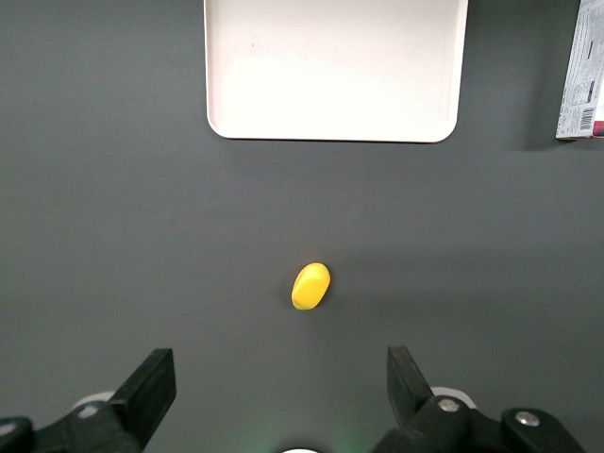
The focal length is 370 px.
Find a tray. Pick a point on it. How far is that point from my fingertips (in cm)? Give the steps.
Where the fingertips would meet: at (277, 348), depth: about 16.3 cm
Tray: at (335, 66), depth: about 55.6 cm
Forward = object depth - fingertip depth = 55.6 - 16.3 = 39.3 cm
Right of the fingertips: about 5.9 cm
Down from the fingertips: about -30.4 cm
Distance = sqrt(forward^2 + right^2 + down^2) = sqrt(39.3^2 + 5.9^2 + (-30.4)^2) = 50.0 cm
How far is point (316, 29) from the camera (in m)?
0.547
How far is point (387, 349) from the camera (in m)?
0.640
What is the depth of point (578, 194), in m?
0.582
